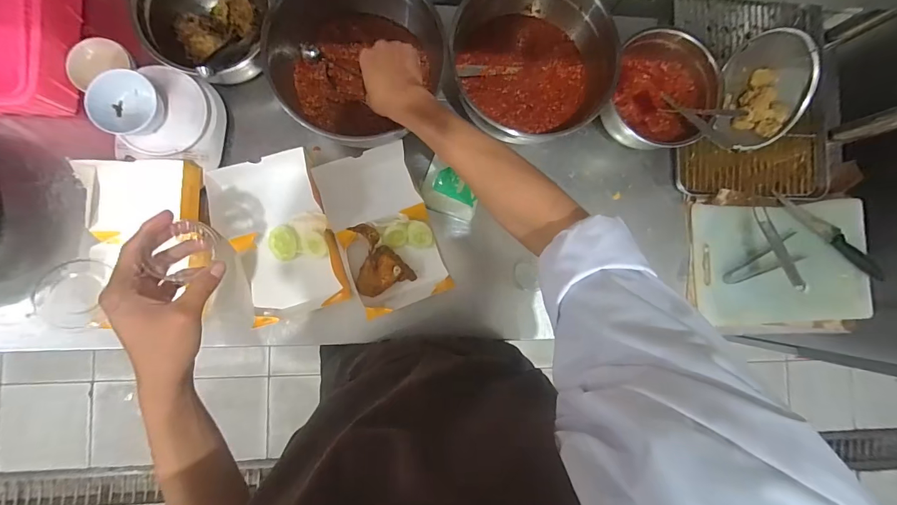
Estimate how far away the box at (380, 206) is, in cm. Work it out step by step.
Edge pixels: (354, 157), (408, 305)
Real size across the view ≈ 26.4 cm
Apparent size = √((408 − 354)² + (305 − 157)²) = 158 px
Focal length ≈ 380 px
Depth = focal length × real size / apparent size = 380 × 26.4 / 158 = 63.5 cm
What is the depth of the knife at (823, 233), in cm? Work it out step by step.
Edge pixels: (775, 193), (884, 278)
Real size across the view ≈ 25.7 cm
Apparent size = √((884 − 775)² + (278 − 193)²) = 138 px
Depth = focal length × real size / apparent size = 380 × 25.7 / 138 = 70.8 cm
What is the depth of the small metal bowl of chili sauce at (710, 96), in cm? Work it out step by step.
Edge pixels: (659, 26), (659, 148)
Real size across the view ≈ 20.5 cm
Apparent size = 148 − 26 = 122 px
Depth = focal length × real size / apparent size = 380 × 20.5 / 122 = 63.9 cm
